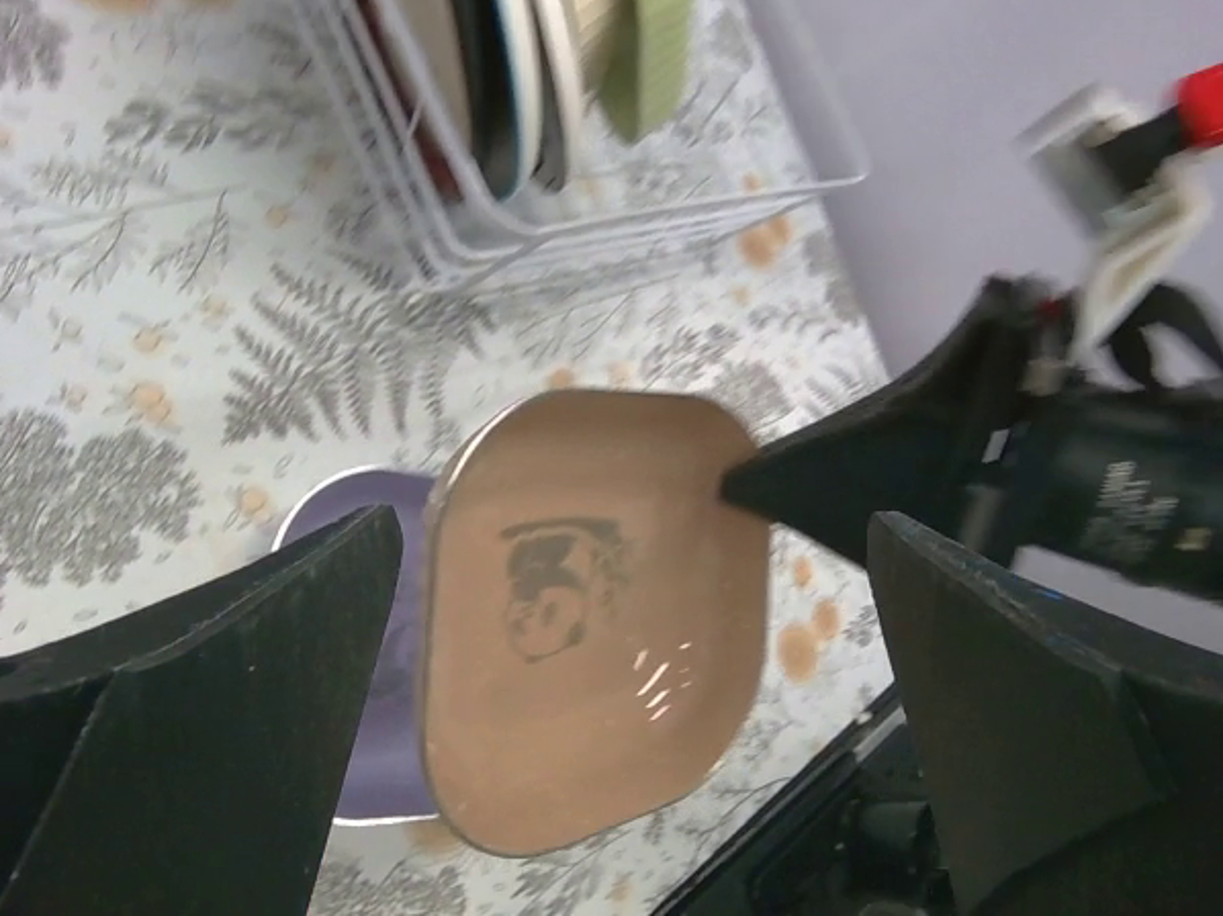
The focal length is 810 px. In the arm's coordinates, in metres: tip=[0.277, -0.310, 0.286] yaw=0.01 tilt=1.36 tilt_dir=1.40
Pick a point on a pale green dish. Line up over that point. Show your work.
Pale green dish: at (643, 86)
Spot straight below the gripper: (230, 665)
Error right in the picture ≈ 0.086 m
Error up in the picture ≈ 0.253 m
Picture right, in the arm's axes = (cos(yaw), sin(yaw)) = (cos(0.01), sin(0.01)) = (1.000, 0.010)
Picture up, in the arm's axes = (-sin(yaw), cos(yaw)) = (-0.010, 1.000)
Move = error right · picture right + error up · picture up = 0.086 · (1.000, 0.010) + 0.253 · (-0.010, 1.000) = (0.083, 0.254) m
New position = tip + move = (0.277, -0.310) + (0.083, 0.254) = (0.360, -0.056) m
Length of the move = √(0.083² + 0.254²) = 0.267 m
Lined up to begin with (within 0.02 m)? 0.267 ≥ 0.02, so no
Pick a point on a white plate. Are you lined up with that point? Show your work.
White plate: at (520, 62)
Spot straight below the gripper: (230, 665)
Error right in the picture ≈ 0.014 m
Error up in the picture ≈ 0.204 m
Picture right, in the arm's axes = (cos(yaw), sin(yaw)) = (cos(0.01), sin(0.01)) = (1.000, 0.010)
Picture up, in the arm's axes = (-sin(yaw), cos(yaw)) = (-0.010, 1.000)
Move = error right · picture right + error up · picture up = 0.014 · (1.000, 0.010) + 0.204 · (-0.010, 1.000) = (0.012, 0.204) m
New position = tip + move = (0.277, -0.310) + (0.012, 0.204) = (0.289, -0.106) m
Length of the move = √(0.012² + 0.204²) = 0.204 m
Lined up (within 0.02 m)? 0.204 ≥ 0.02, so no
